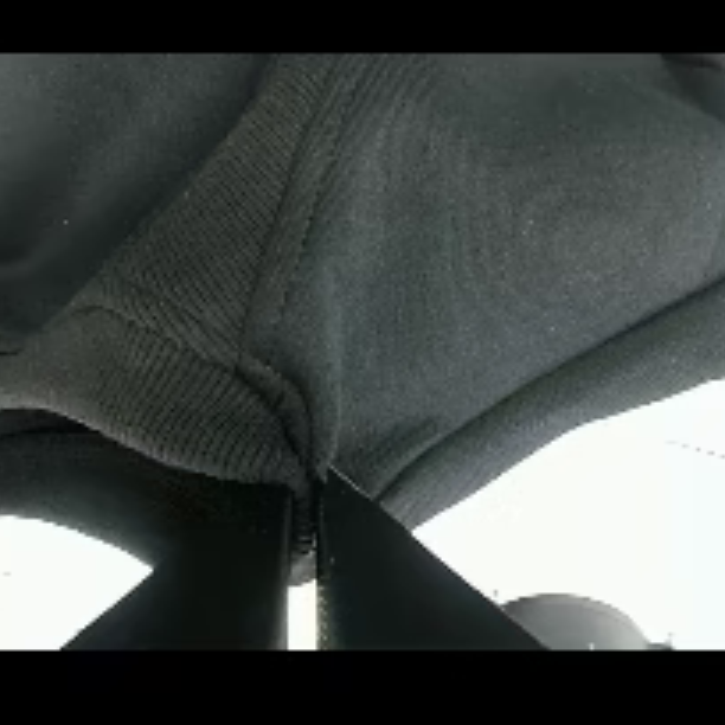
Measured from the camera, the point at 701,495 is 402 millimetres away.
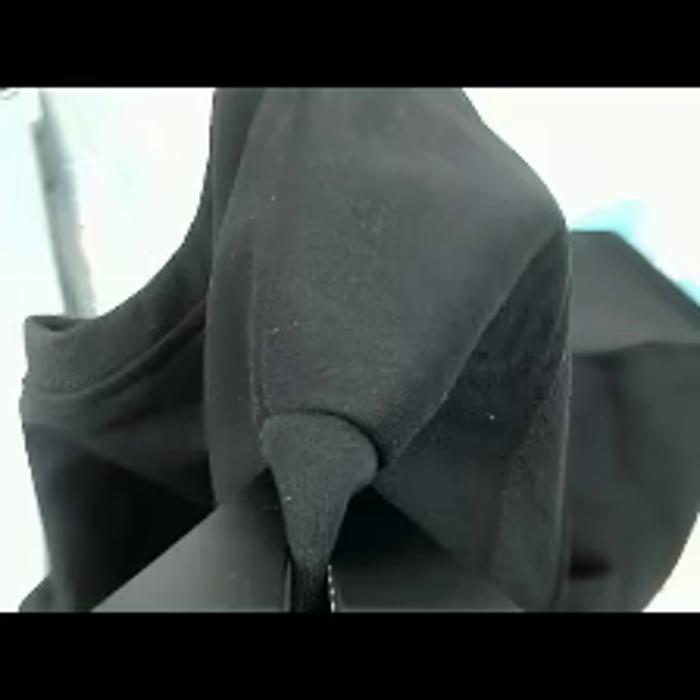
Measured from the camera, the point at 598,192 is 602 millimetres away.
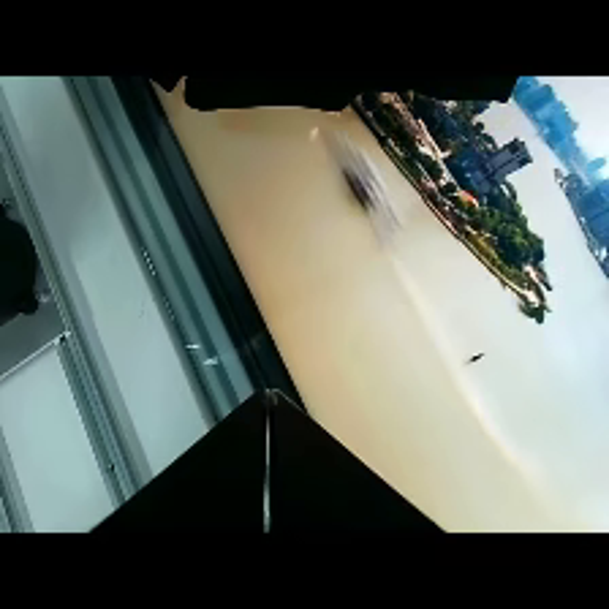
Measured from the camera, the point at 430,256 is 401 millimetres away.
